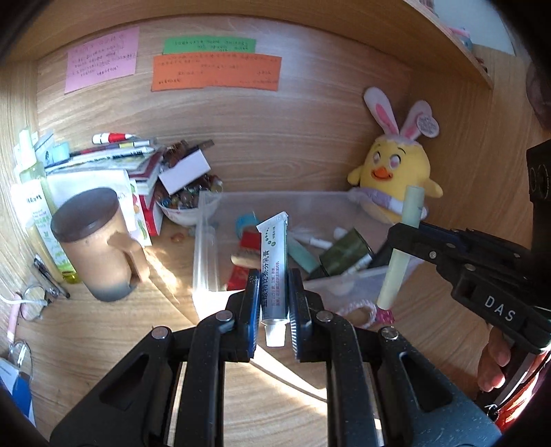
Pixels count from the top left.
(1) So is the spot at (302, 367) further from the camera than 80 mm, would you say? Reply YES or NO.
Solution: YES
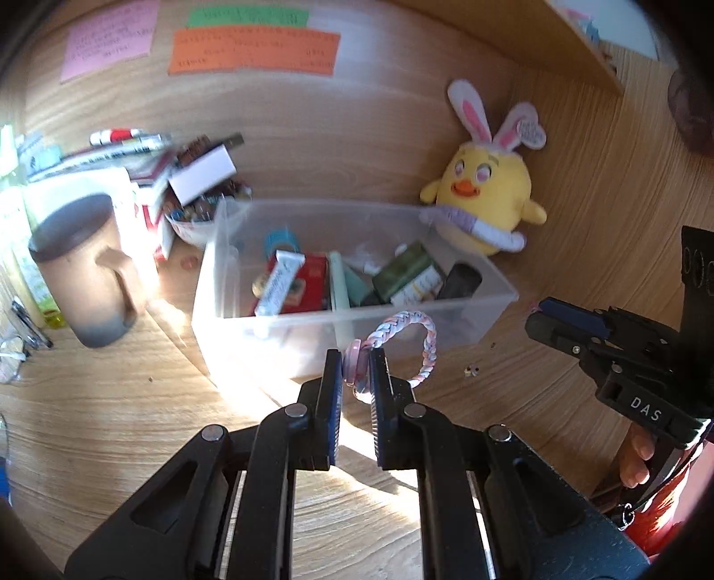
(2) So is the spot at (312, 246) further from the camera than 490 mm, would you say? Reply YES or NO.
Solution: NO
